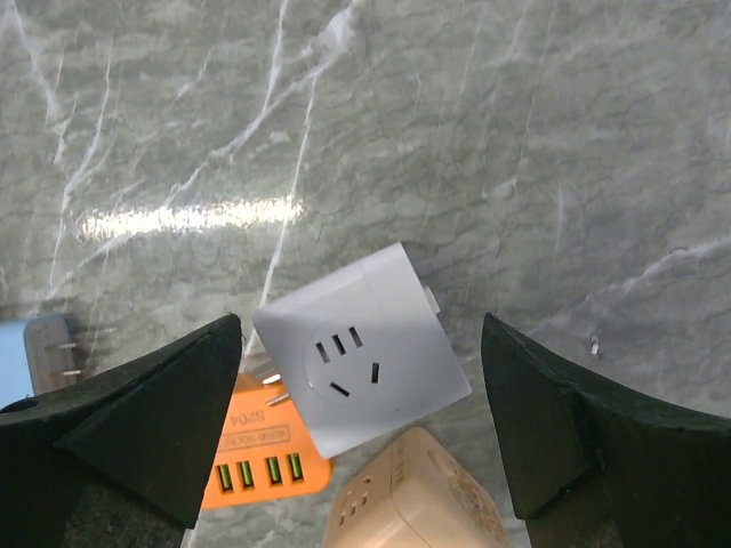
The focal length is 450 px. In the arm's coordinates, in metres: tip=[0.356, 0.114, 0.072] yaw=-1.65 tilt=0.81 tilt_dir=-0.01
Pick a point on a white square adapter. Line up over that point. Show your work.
White square adapter: pixel (356, 343)
Going straight down, the gripper lands at: (358, 325)
Error right in the picture ≈ -0.001 m
Error up in the picture ≈ -0.006 m
Picture right, in the arm's axes = (cos(yaw), sin(yaw)) = (cos(-1.65), sin(-1.65)) = (-0.079, -0.997)
Picture up, in the arm's axes = (-sin(yaw), cos(yaw)) = (0.997, -0.079)
Move = error right × picture right + error up × picture up = -0.001 × (-0.079, -0.997) + (-0.006) × (0.997, -0.079) = (-0.006, 0.001) m
Goal = tip + move = (0.356, 0.114) + (-0.006, 0.001) = (0.350, 0.115) m
Distance to move = √((-0.006)² + 0.001²) = 0.006 m
Already lined up (within 0.02 m)? 0.006 < 0.02, so yes
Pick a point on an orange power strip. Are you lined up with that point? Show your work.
Orange power strip: pixel (267, 459)
Going straight down, the gripper lands at: (358, 325)
Error right in the picture ≈ -0.042 m
Error up in the picture ≈ -0.064 m
Picture right, in the arm's axes = (cos(yaw), sin(yaw)) = (cos(-1.65), sin(-1.65)) = (-0.079, -0.997)
Picture up, in the arm's axes = (-sin(yaw), cos(yaw)) = (0.997, -0.079)
Move = error right × picture right + error up × picture up = -0.042 × (-0.079, -0.997) + (-0.064) × (0.997, -0.079) = (-0.060, 0.047) m
Goal = tip + move = (0.356, 0.114) + (-0.060, 0.047) = (0.296, 0.161) m
Distance to move = √((-0.060)² + 0.047²) = 0.076 m
Lined up (within 0.02 m)? 0.076 ≥ 0.02, so no
